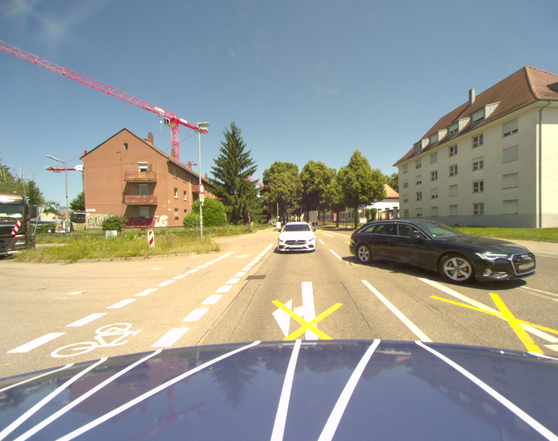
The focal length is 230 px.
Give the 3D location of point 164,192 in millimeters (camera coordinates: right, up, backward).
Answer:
(-13851, 3431, -29990)

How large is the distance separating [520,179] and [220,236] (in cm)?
3003

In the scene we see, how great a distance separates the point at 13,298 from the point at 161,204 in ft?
84.0

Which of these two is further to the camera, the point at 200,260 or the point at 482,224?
the point at 482,224

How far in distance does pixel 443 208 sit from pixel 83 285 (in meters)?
38.1

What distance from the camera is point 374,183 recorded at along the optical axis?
95.2 feet

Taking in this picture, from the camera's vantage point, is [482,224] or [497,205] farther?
[482,224]

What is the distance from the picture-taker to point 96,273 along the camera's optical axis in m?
9.10

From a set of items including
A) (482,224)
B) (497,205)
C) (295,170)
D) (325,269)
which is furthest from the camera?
(295,170)

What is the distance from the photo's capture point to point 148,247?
11.9 metres

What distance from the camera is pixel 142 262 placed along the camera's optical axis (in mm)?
10686

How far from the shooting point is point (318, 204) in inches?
2304

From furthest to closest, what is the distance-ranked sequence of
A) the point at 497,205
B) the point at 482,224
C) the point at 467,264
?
the point at 482,224 → the point at 497,205 → the point at 467,264

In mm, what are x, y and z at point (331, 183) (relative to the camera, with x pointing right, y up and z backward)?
(11787, 8075, -50979)

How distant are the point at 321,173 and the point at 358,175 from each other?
29931 mm

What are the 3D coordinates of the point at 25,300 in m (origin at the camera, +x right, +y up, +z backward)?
(-6.04, -1.92, -6.13)

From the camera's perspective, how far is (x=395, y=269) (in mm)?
6259

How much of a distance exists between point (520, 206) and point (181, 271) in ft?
99.1

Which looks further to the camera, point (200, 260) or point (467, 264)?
point (200, 260)

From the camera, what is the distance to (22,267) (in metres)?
11.0

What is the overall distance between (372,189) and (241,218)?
2211cm

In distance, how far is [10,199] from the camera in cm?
1302

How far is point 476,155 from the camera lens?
1014 inches
